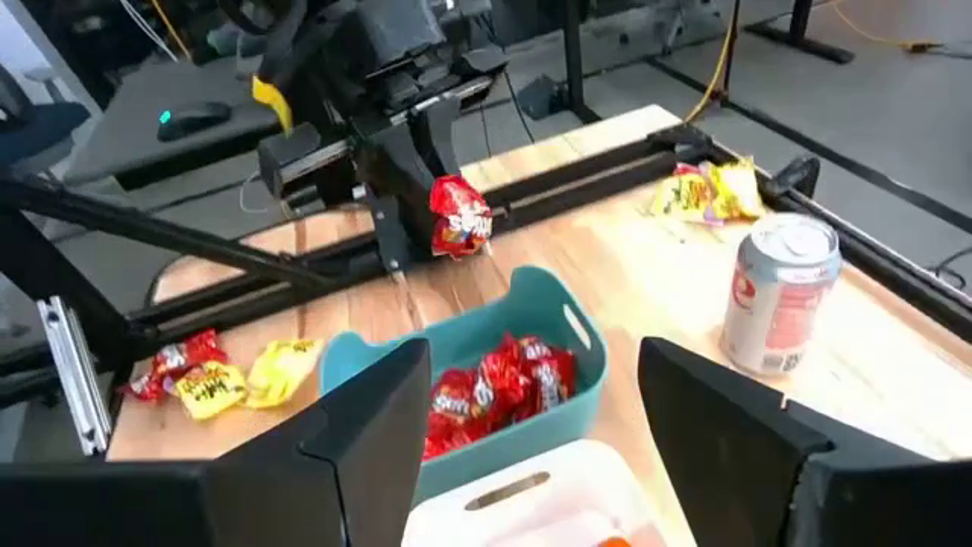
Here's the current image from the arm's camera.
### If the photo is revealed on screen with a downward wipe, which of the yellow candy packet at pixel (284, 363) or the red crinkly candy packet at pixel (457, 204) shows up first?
the red crinkly candy packet

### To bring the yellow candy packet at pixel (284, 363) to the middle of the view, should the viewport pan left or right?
left

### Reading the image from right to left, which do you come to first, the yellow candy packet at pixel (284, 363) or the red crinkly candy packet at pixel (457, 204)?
the red crinkly candy packet

